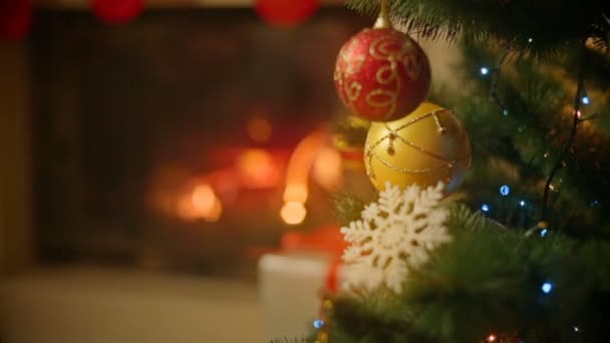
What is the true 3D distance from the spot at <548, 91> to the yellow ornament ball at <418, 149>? 15 cm
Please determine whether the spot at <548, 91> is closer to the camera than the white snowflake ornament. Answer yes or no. no
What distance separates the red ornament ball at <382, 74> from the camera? 74 cm
